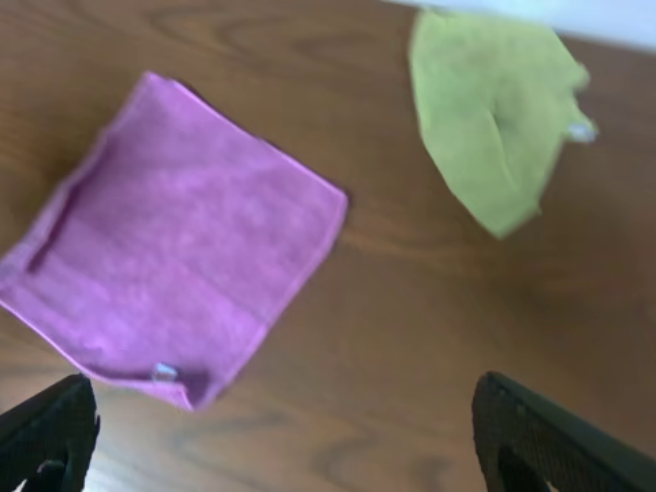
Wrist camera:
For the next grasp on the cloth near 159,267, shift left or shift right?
Going by the photo, left.
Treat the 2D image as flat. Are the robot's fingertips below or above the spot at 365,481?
The robot's fingertips appear above the spot at 365,481 in the 2D image.
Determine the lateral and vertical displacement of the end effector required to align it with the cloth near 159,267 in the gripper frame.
You'd move 4.9in to the left and 5.6in down.
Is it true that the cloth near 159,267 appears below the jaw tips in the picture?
No.
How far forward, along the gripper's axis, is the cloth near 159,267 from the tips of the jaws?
Something like 13.3in.
